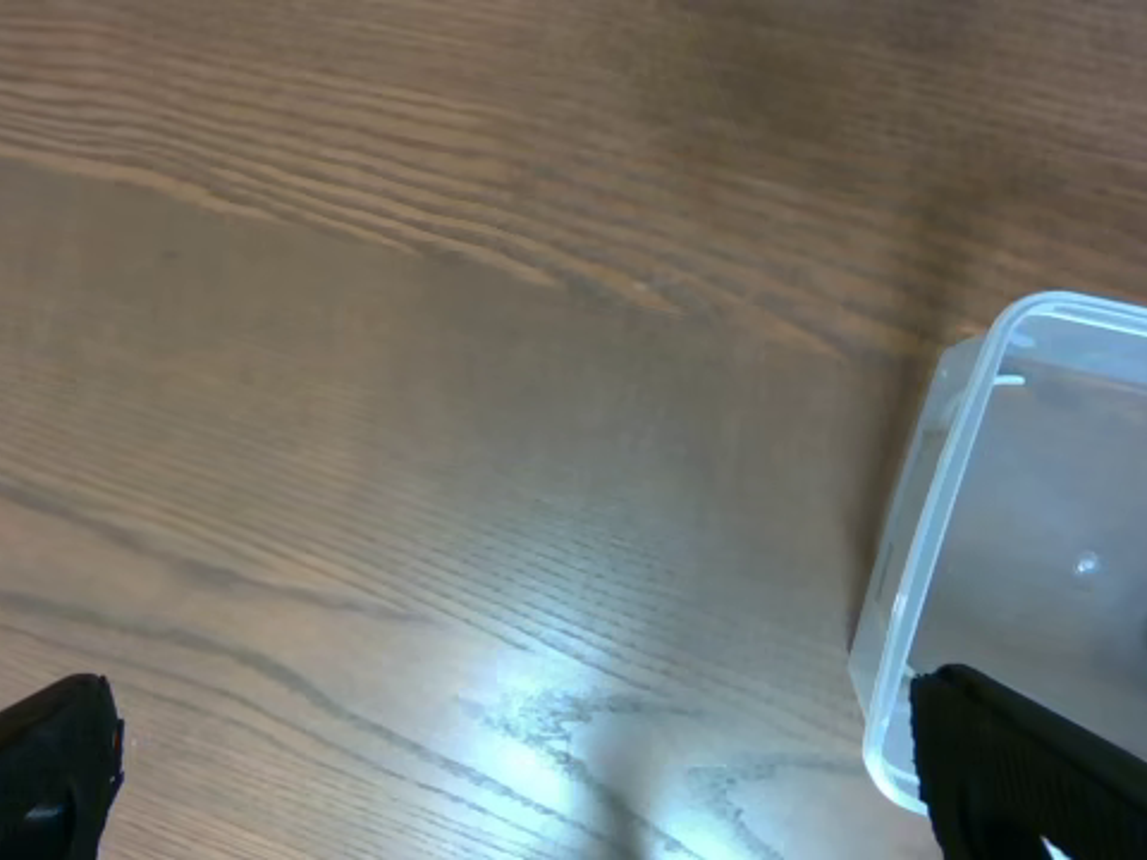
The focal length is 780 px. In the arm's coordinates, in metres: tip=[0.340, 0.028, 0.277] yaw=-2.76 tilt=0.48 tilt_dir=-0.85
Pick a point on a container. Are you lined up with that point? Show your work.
Container: pixel (1100, 467)
Where the gripper would land: (639, 495)
Offset right in the image: about 0.205 m
Offset up in the image: about 0.017 m
Image right, in the arm's axes = (cos(yaw), sin(yaw)) = (cos(-2.76), sin(-2.76)) = (-0.928, -0.372)
Image up, in the arm's axes = (-sin(yaw), cos(yaw)) = (0.372, -0.928)
Move = offset right * image right + offset up * image up = 0.205 * (-0.928, -0.372) + 0.017 * (0.372, -0.928) = (-0.184, -0.092) m
Target = tip + move = (0.340, 0.028) + (-0.184, -0.092) = (0.156, -0.064) m
Length of the move = sqrt((-0.184)^2 + (-0.092)^2) = 0.206 m
Lined up (within 0.02 m)? 0.206 >= 0.02, so no
